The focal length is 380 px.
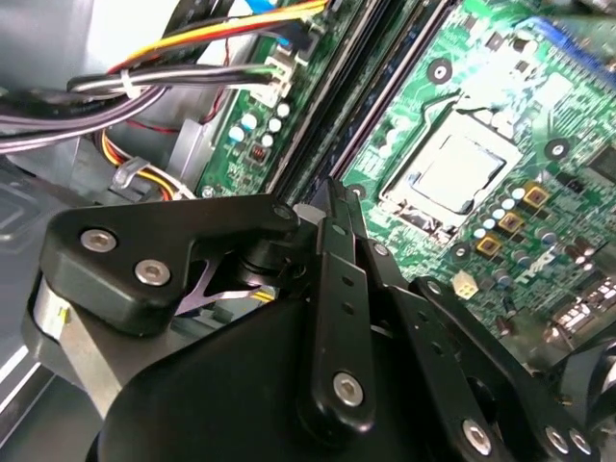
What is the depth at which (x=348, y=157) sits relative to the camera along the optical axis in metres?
0.20

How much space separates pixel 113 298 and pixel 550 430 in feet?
0.30

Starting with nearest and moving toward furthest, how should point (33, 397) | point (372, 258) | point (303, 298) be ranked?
point (303, 298), point (372, 258), point (33, 397)

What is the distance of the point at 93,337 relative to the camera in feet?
0.22

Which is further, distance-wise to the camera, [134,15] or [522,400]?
[134,15]

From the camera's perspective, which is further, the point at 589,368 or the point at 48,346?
the point at 589,368

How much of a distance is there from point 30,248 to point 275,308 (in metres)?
0.12

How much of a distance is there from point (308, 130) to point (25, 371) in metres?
0.16

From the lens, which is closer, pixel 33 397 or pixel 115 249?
pixel 115 249

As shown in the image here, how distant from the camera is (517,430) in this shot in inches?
3.20

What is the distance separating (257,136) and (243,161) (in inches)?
0.68

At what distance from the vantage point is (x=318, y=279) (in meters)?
0.09

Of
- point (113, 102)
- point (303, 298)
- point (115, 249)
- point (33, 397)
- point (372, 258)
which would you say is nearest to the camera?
point (115, 249)

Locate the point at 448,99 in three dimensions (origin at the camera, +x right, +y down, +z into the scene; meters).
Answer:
(0.068, -0.063, 0.184)

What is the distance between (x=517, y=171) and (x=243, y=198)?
0.16 m

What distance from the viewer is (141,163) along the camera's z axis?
200mm

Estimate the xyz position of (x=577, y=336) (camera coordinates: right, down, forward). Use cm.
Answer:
(17.3, 6.9, 24.0)

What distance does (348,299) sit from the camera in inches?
3.39

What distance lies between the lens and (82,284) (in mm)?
67

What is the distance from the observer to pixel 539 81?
0.587ft

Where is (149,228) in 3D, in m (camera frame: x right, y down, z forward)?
(-0.034, 0.000, 0.082)

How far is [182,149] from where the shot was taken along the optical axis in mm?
218

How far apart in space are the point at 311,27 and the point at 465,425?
6.37 inches
